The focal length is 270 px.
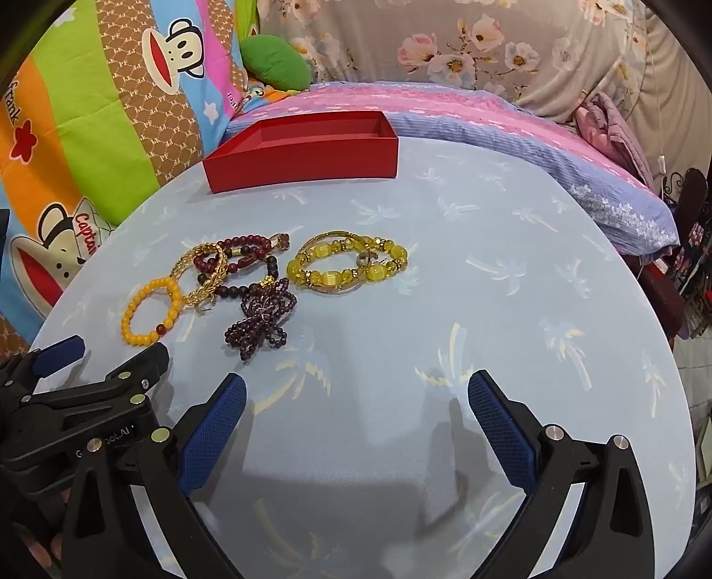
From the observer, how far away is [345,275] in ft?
0.606

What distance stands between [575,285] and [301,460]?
23.8 cm

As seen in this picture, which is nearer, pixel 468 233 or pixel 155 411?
pixel 155 411

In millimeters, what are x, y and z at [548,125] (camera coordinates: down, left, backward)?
(-710, -781, -748)

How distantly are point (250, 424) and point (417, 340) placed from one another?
10.3 centimetres

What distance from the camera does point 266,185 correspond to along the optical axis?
30.5 centimetres

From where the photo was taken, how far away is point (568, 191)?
427 millimetres

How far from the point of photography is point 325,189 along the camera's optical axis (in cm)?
28.7

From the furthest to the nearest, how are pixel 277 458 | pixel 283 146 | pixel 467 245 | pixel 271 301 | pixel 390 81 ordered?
pixel 390 81 → pixel 283 146 → pixel 467 245 → pixel 271 301 → pixel 277 458

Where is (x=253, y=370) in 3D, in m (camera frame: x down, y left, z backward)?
(0.040, 0.058, -0.144)

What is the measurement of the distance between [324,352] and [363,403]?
0.037 m

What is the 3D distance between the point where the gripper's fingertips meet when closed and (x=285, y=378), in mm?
41

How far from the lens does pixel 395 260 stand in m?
0.191

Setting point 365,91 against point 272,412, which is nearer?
point 272,412

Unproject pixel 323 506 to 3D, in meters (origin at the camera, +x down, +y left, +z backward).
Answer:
(0.090, 0.015, -0.096)

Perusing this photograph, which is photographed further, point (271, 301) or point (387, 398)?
point (271, 301)

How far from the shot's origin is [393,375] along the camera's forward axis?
0.140 m

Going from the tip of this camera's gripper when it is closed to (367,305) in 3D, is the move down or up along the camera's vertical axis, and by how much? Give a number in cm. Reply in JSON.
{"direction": "up", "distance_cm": 3.3}

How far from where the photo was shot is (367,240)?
210 millimetres

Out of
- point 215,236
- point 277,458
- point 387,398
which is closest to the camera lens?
point 277,458

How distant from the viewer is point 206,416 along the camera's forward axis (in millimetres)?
77

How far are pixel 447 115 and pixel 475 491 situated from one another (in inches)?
25.96

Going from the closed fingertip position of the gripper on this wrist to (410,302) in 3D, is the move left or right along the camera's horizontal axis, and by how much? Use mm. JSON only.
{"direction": "right", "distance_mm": 33}

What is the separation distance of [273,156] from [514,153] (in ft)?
1.538

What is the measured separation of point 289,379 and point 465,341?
0.102 meters

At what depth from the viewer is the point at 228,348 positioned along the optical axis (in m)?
0.153

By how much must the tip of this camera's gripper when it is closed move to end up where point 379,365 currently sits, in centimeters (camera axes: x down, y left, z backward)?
(-0.1, -1.1, -1.5)
